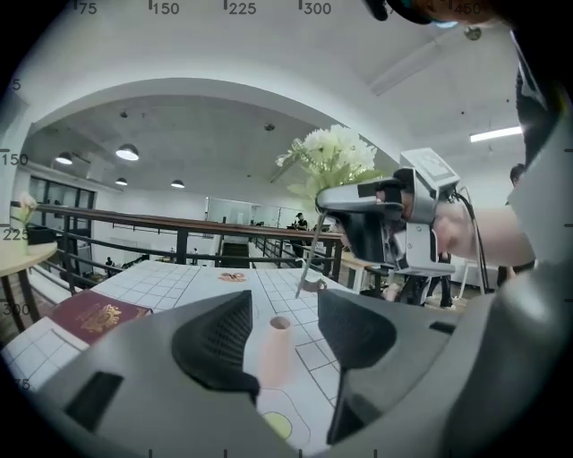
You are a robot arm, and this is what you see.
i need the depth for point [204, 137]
The camera sees point [204, 137] at a depth of 2.749 m.
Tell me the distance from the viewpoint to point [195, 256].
In camera coordinates, point [195, 256] has a depth of 0.792 m.
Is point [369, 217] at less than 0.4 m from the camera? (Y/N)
Y.
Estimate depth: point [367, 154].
The camera depth at point [367, 154] is 0.200 m.
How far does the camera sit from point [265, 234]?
From where the picture was taken, point [265, 234] is about 0.915 m away.
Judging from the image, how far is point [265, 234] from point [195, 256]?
As the crow flies, point [265, 234] to point [195, 256] is 0.496 m.
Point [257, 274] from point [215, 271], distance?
In the real scene, point [257, 274] and point [215, 271] are separated by 0.215 m, point to point.
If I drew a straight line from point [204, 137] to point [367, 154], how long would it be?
The distance of point [204, 137] from point [367, 154] is about 3.991 m.
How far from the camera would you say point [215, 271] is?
The distance between the camera and point [215, 271] comes out to 0.618 m.
